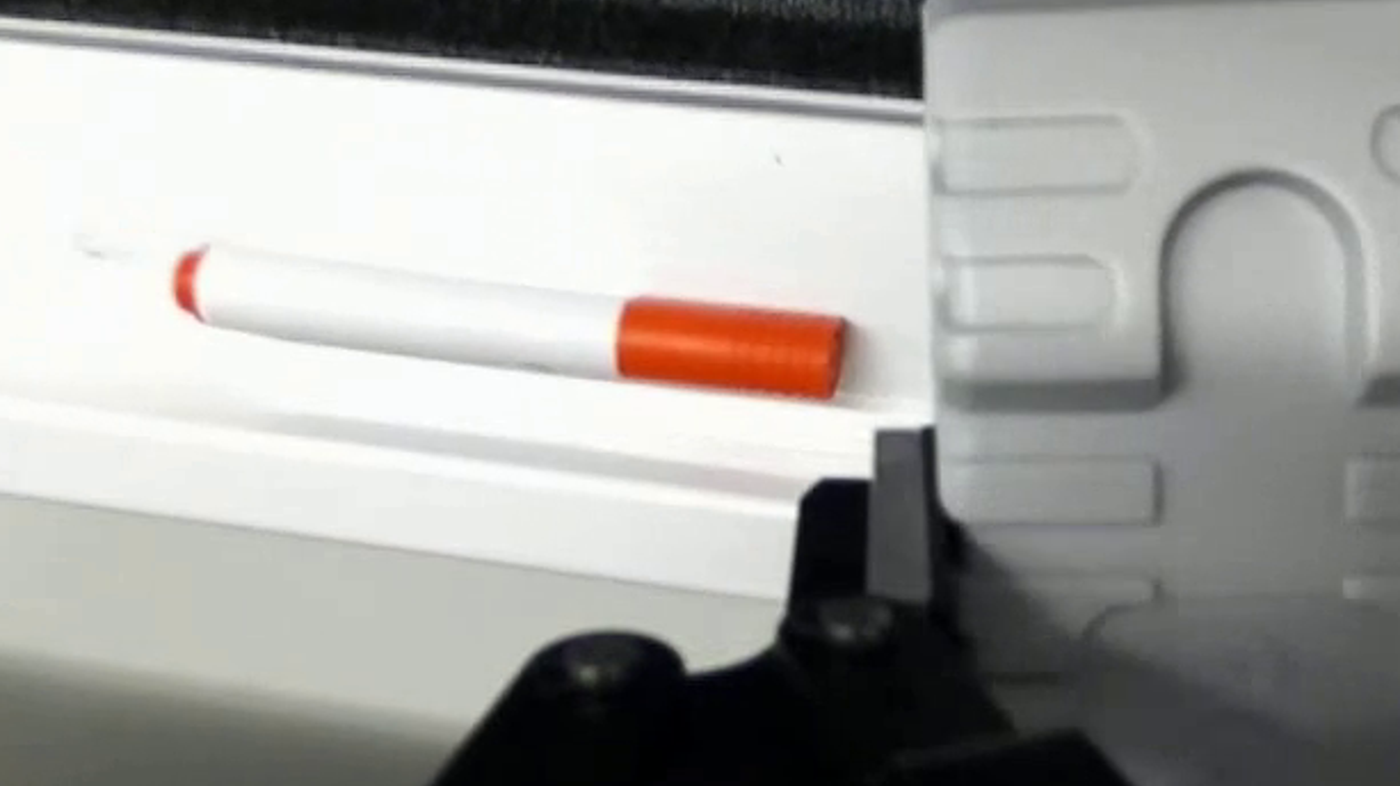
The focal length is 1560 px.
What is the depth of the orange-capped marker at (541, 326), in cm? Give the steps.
True size ≈ 13.7 cm
Edge pixels: (173, 285), (842, 361)
Apparent size = √((842 − 173)² + (361 − 285)²) = 673 px
Distance = focal length × true size ÷ apparent size = 1560 × 13.7 ÷ 673 = 31.8 cm
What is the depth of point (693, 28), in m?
0.97
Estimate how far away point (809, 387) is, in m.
0.30
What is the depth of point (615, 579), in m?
0.32
